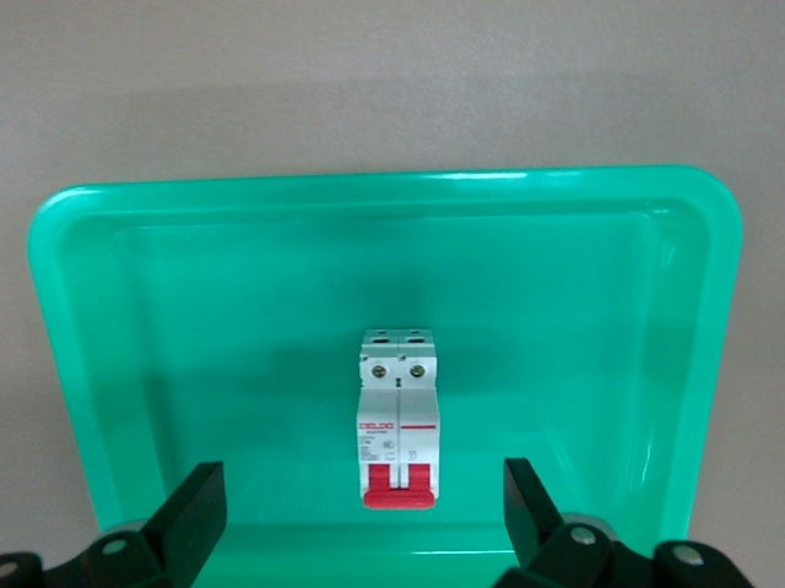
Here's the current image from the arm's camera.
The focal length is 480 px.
[request] If the green tray near <211, 305> were pushed a little toward the left edge of the frame, would it get farther from the centre?
A: yes B: no
[reply] A
[request] Turning the photo upside down by flipping it top to bottom, on which side would the green tray near <211, 305> appear, left or right?
A: right B: left
[reply] B
